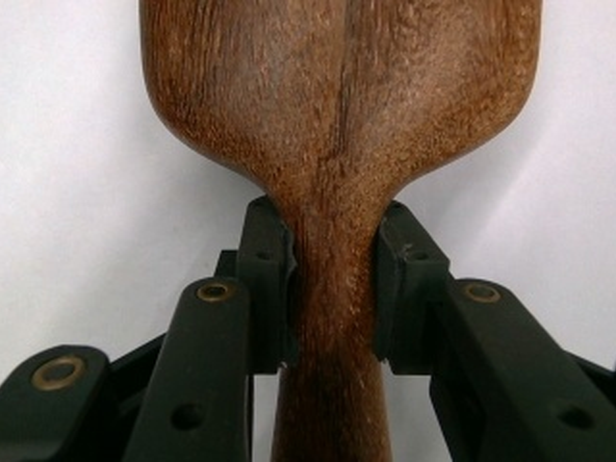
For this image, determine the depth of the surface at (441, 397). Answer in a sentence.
In camera coordinates, the surface at (441, 397) has a depth of 7.5 centimeters.
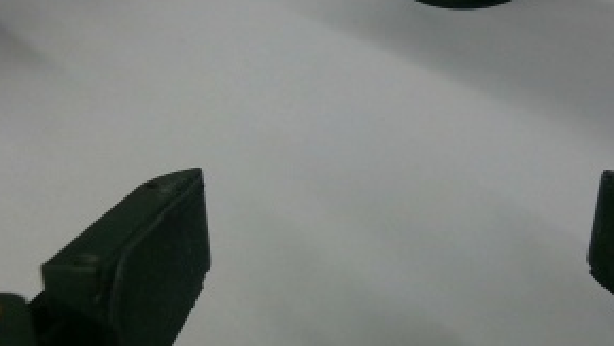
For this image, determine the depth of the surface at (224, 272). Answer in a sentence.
In camera coordinates, the surface at (224, 272) has a depth of 15.8 centimeters.
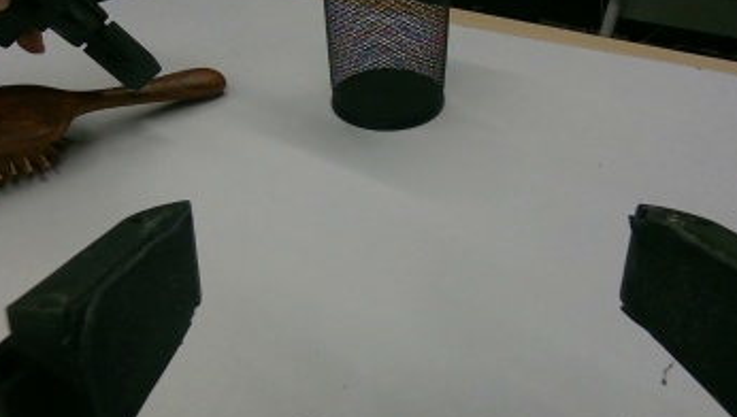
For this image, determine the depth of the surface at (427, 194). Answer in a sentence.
In camera coordinates, the surface at (427, 194) has a depth of 26.3 centimeters.
